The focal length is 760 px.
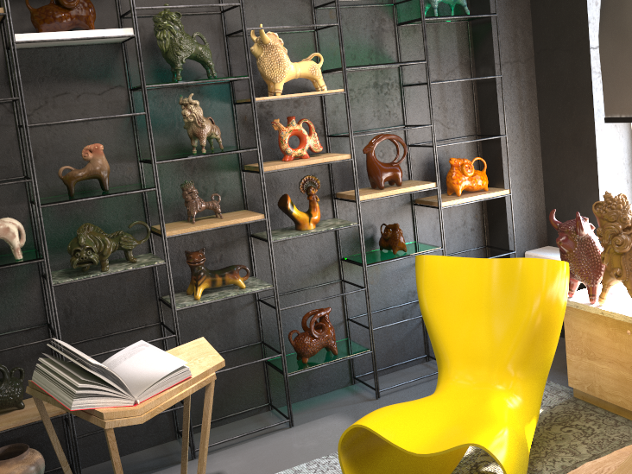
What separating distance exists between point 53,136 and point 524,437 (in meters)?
2.36

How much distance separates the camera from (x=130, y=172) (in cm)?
362

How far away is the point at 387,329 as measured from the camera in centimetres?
436

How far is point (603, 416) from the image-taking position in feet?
11.6

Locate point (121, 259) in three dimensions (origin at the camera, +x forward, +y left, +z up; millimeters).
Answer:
(3621, 905, -102)

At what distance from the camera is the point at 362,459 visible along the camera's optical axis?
2.96m

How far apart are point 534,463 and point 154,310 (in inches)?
73.5

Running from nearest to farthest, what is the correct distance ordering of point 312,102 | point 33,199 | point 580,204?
1. point 33,199
2. point 312,102
3. point 580,204

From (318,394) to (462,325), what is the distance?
1.30 metres

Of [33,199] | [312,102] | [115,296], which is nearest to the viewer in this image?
[33,199]

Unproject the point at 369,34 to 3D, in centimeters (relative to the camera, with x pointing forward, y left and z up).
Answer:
(408, -29, 110)

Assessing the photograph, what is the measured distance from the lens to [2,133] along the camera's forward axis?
3.36 m

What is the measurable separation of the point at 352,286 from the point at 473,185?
88 cm

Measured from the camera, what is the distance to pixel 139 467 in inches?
143

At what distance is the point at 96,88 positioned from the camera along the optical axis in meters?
3.51

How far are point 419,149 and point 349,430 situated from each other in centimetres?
197

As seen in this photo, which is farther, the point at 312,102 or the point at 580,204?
the point at 580,204

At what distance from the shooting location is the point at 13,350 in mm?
3500

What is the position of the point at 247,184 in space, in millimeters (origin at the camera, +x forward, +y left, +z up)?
(3883, 347, 268)

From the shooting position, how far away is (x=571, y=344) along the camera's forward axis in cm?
367

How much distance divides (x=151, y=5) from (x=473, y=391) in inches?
88.9

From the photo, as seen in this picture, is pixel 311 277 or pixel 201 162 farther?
pixel 311 277

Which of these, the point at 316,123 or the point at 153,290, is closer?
the point at 153,290
